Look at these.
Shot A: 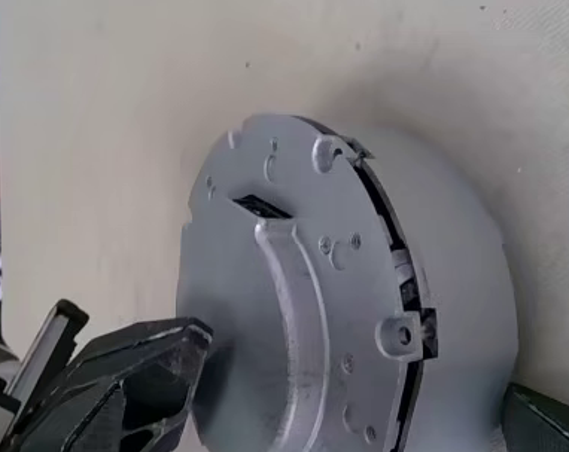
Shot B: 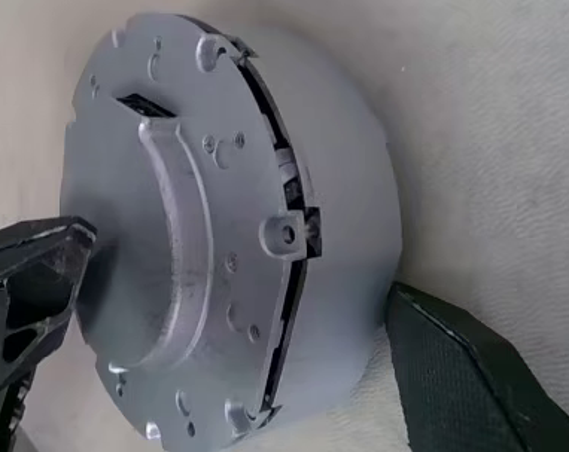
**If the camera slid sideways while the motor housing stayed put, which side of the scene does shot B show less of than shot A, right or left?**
left

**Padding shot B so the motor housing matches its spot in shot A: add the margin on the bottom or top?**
top

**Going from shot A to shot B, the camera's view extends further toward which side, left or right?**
right

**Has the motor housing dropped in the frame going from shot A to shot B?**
no

